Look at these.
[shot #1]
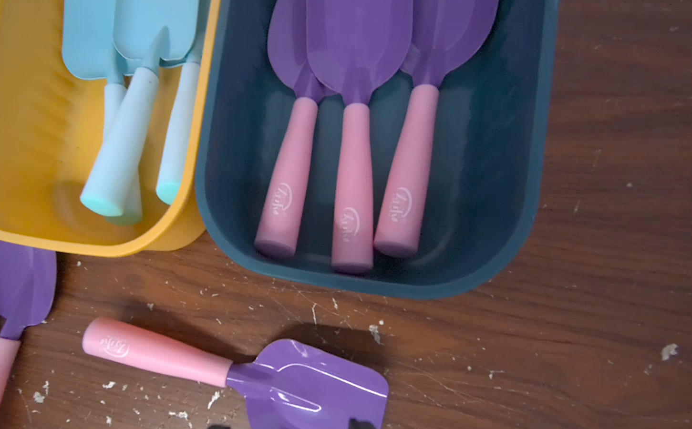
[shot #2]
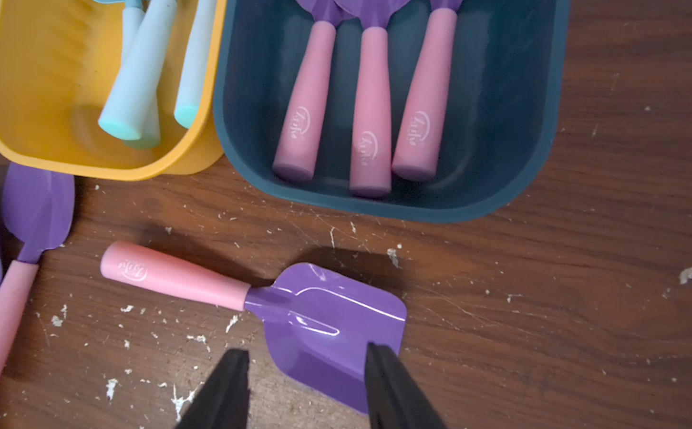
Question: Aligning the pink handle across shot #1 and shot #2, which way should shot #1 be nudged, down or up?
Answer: up

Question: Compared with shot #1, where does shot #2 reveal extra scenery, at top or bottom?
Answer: bottom

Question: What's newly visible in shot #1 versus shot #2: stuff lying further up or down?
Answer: up

